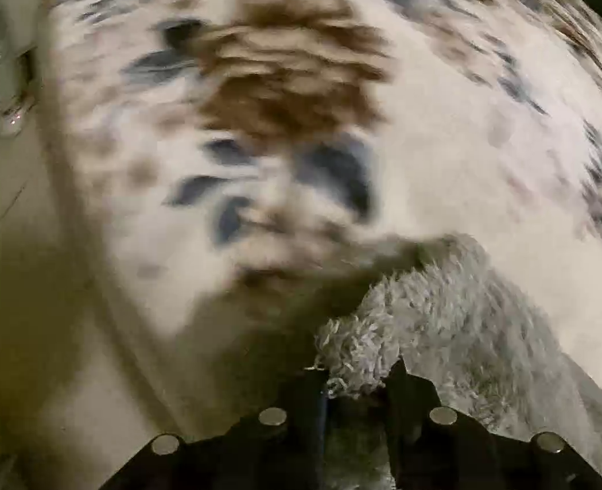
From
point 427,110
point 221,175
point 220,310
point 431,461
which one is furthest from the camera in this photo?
point 427,110

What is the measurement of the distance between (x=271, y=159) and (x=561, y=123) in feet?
1.042

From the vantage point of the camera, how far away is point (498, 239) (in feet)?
0.722

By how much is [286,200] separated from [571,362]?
0.761 feet

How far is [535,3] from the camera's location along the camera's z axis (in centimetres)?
43.7

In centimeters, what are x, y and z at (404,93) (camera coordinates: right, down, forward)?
(8.0, -12.3, 25.5)

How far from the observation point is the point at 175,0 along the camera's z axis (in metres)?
0.267

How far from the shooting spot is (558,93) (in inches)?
12.30

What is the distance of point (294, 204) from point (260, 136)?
56mm

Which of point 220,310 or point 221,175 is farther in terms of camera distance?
point 221,175

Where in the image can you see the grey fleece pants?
(408,319)

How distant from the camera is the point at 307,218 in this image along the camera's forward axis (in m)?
0.212

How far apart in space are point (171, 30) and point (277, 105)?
0.135m

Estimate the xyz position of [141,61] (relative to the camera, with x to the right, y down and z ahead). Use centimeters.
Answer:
(-13.5, -14.9, 23.8)

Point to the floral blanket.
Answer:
(264, 95)

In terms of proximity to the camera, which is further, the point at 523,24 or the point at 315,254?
the point at 523,24

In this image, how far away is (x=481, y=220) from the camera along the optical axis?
0.739 feet

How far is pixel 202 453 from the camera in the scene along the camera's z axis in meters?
0.074

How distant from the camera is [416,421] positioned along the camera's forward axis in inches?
3.15
